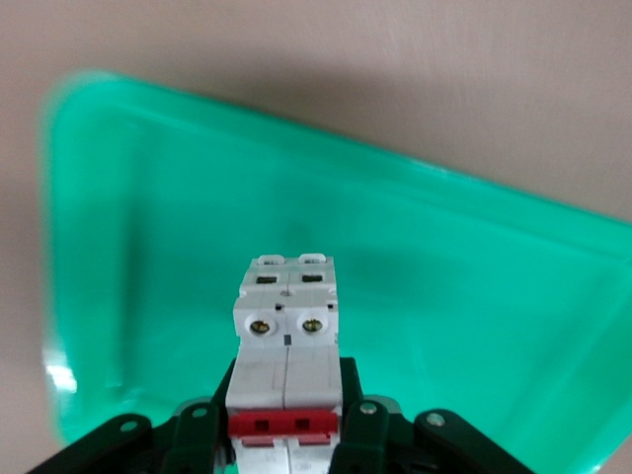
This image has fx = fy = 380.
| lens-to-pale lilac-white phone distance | no pale lilac-white phone in view |
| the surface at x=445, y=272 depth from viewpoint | 214 mm |
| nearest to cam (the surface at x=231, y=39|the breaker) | the breaker |
